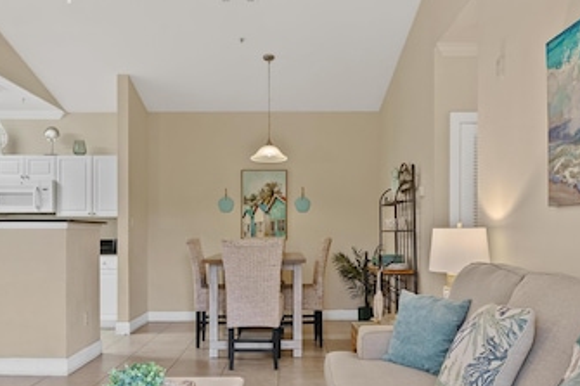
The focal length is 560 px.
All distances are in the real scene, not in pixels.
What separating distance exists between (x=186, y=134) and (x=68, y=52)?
1844mm

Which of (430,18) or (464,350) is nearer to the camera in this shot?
(464,350)

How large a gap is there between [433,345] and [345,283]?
4747mm

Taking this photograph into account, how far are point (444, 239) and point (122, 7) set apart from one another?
3.68 metres

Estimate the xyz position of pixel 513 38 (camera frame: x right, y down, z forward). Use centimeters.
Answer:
(121, -83, 309)

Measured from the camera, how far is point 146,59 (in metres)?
6.14

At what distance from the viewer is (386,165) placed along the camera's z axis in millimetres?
6881

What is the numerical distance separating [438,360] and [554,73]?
1.39 meters

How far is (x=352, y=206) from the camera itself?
737cm

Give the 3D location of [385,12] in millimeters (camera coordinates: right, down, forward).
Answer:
(896, -1671, 5393)

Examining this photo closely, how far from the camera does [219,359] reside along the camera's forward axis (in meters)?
4.91

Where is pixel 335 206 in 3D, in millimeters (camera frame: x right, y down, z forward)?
(596, 199, 7378)

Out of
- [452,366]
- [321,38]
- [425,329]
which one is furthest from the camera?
[321,38]

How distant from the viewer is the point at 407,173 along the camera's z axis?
541cm

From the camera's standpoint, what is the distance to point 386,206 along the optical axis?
6562 millimetres

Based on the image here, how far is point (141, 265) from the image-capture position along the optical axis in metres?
6.82

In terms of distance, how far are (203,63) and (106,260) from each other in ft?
8.46

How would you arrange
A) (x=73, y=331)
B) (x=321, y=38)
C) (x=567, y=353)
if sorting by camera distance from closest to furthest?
(x=567, y=353) → (x=73, y=331) → (x=321, y=38)

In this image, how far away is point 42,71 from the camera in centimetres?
632

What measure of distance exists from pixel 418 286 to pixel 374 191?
2.66m

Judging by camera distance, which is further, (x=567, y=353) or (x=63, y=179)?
(x=63, y=179)

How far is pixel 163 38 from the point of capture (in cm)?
578

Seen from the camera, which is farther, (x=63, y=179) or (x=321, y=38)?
(x=63, y=179)
